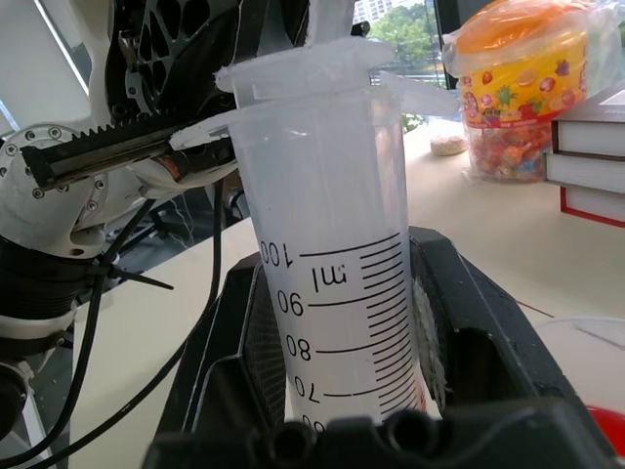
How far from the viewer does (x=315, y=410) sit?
3.27 inches

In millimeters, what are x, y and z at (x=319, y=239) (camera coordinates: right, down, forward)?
(2, 1, 72)

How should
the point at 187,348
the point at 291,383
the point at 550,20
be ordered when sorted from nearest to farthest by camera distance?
the point at 187,348
the point at 291,383
the point at 550,20

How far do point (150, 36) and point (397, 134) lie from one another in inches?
2.52

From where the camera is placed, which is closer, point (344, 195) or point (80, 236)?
point (344, 195)

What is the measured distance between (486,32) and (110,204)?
42.7cm

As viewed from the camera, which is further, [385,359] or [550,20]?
[550,20]

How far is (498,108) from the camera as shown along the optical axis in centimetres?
44.0

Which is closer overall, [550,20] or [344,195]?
[344,195]

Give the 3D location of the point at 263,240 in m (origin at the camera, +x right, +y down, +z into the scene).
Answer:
(-0.009, 0.001, 0.077)

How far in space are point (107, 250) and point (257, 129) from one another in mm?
202

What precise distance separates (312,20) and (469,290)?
0.055 meters

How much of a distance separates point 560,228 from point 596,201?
1.50 inches

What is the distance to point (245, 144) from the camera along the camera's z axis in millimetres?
71

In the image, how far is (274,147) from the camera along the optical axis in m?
0.068

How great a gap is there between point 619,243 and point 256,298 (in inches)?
15.33

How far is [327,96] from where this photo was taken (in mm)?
65

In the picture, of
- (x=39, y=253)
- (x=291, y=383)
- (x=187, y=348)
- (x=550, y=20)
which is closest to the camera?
(x=187, y=348)

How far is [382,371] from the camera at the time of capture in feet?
0.261

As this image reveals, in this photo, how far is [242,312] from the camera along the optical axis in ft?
0.226

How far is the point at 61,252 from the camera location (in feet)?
0.659

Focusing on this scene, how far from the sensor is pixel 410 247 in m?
0.080

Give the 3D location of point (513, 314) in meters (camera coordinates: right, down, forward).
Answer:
(0.034, 0.013, 0.063)
